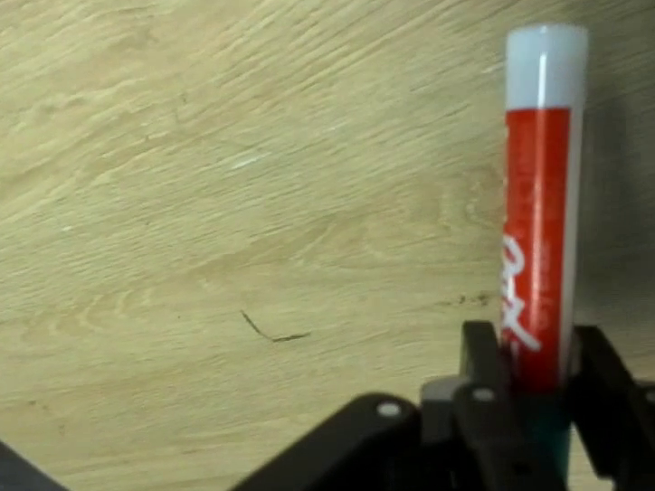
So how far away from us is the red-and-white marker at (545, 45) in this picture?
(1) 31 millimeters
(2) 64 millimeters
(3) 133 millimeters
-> (3) 133 millimeters
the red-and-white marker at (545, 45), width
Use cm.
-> 1.5 centimeters
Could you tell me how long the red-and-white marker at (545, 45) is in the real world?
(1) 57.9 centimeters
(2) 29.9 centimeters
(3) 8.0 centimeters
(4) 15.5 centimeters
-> (3) 8.0 centimeters
